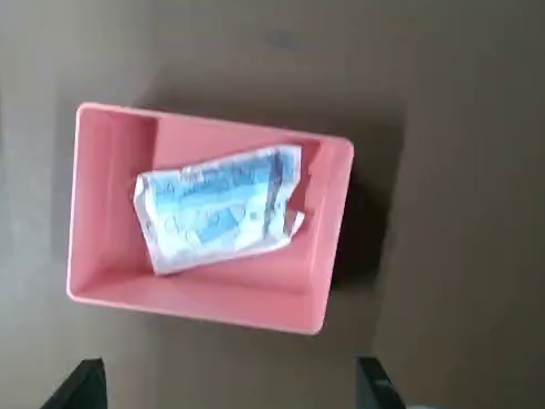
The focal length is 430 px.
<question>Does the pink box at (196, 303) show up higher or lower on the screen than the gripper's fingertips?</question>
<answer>Higher</answer>
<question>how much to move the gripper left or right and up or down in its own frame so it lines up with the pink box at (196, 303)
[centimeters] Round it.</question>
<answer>left 7, down 11</answer>
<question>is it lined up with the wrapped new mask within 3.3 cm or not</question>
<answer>Nope</answer>
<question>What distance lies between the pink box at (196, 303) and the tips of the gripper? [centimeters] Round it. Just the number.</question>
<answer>41</answer>
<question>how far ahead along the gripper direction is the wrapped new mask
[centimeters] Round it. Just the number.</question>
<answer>43</answer>
